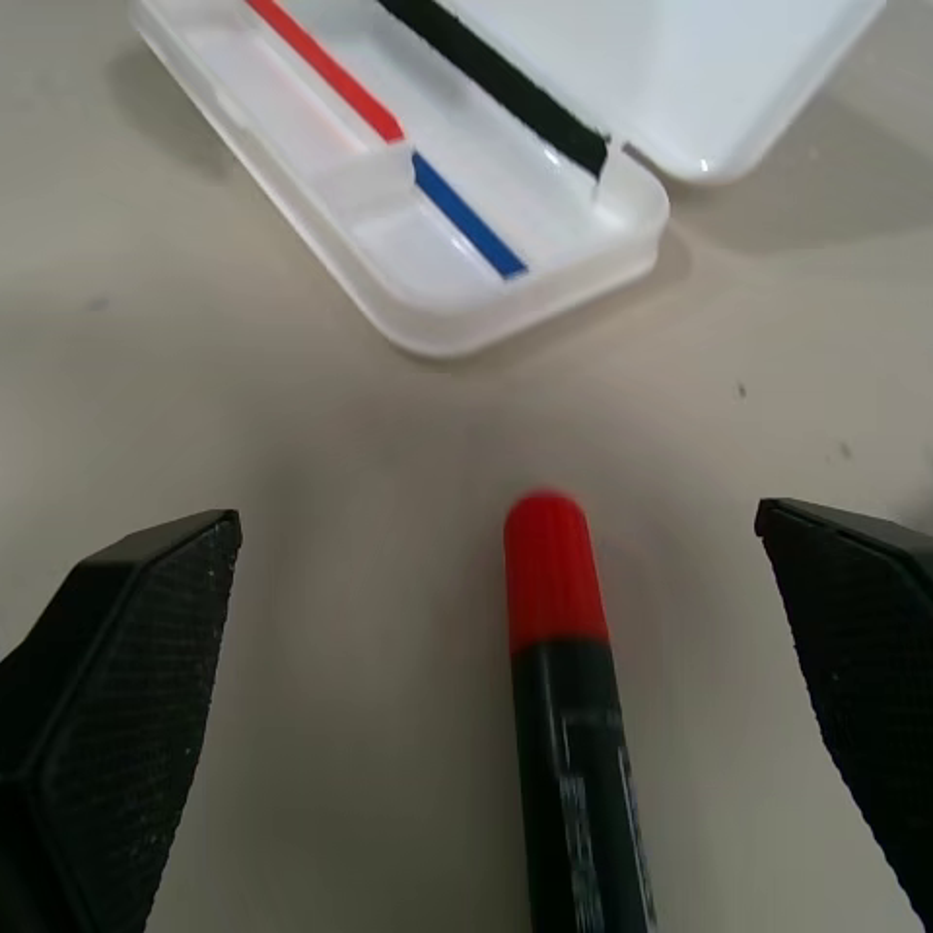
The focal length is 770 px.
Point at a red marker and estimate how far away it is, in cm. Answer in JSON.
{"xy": [566, 698], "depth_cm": 13.1}
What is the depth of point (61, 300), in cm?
21.1
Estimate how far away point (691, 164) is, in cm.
21.2
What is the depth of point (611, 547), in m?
0.163
